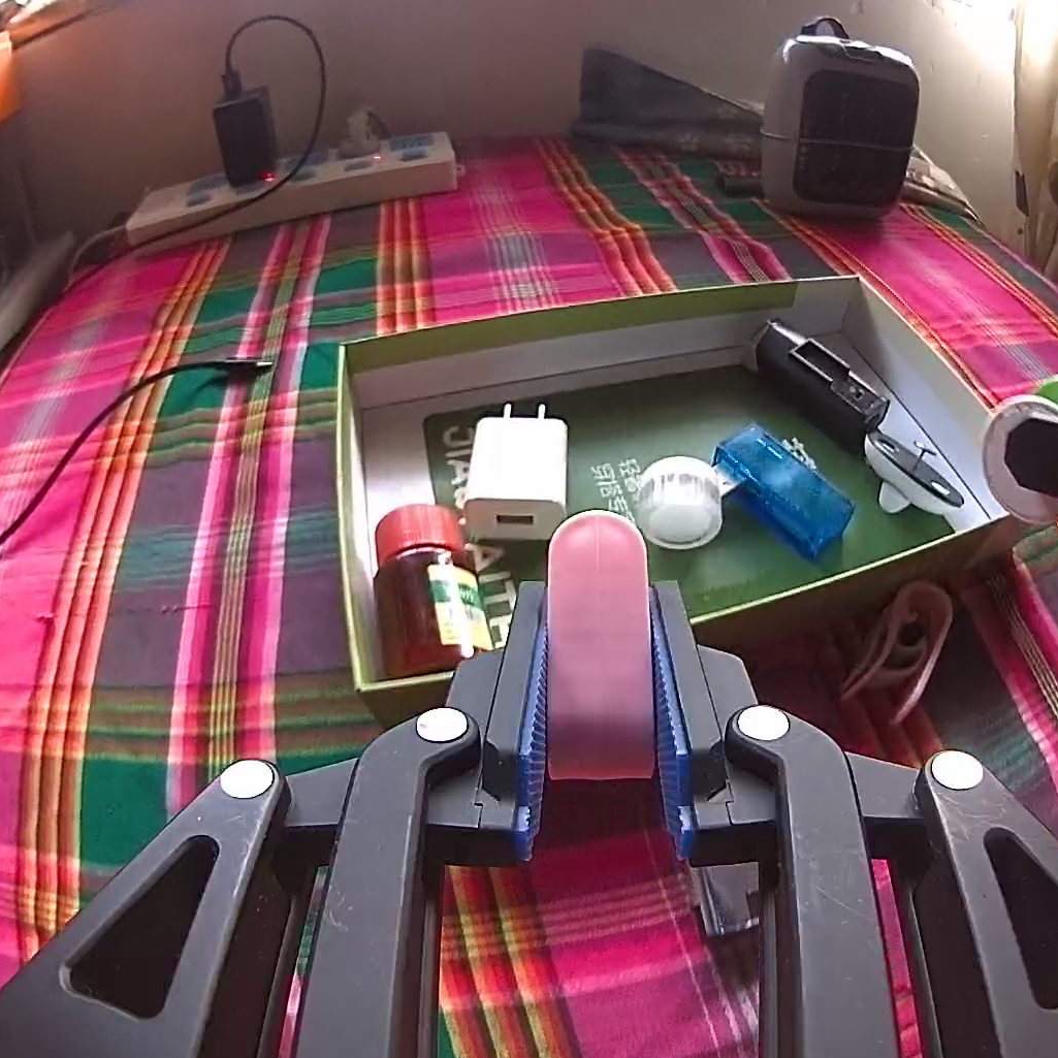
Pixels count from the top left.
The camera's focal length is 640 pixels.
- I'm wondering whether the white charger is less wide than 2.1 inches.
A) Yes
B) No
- A)
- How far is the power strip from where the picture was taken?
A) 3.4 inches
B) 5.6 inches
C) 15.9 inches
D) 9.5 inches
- C)
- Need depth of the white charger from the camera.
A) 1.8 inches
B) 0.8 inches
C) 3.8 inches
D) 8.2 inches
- D)
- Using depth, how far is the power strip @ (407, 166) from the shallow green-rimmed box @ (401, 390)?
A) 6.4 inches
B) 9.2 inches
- B)
